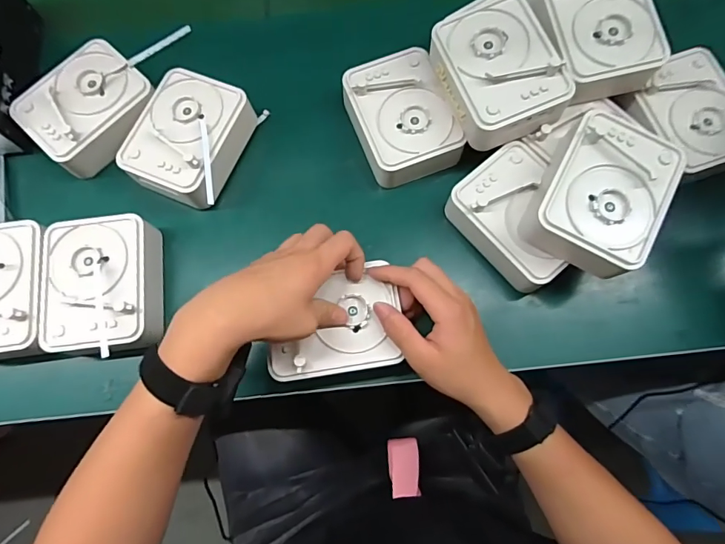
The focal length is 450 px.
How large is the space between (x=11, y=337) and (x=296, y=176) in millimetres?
312

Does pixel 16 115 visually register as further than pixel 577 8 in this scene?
Yes

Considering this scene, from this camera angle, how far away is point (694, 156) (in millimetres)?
440

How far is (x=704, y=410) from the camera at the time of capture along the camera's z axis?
557 millimetres

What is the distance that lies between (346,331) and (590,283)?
0.250 meters

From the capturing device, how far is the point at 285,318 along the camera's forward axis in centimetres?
33.6

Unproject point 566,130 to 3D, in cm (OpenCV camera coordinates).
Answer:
(20.0, -13.9, 43.8)

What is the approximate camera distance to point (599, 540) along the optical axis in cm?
36.7

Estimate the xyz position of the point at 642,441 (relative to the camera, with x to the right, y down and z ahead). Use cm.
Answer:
(37.6, 22.8, 60.0)

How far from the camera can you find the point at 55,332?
16.06 inches

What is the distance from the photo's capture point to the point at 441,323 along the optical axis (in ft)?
1.231

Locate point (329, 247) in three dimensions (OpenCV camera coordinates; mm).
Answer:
(-28, -21, 378)

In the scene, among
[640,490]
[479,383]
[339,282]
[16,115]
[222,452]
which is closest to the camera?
[479,383]

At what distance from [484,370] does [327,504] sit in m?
0.289

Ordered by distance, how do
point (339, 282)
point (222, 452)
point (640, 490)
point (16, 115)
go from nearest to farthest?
point (339, 282)
point (16, 115)
point (222, 452)
point (640, 490)

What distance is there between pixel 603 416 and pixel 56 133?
754 millimetres

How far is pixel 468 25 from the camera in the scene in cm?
42.4

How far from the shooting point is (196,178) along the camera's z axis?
17.19 inches

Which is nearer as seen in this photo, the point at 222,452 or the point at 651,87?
the point at 651,87

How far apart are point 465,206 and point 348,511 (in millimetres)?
359

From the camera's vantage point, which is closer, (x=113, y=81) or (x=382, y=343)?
(x=382, y=343)

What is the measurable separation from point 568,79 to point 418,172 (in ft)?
0.531

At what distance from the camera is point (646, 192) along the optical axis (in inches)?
14.80
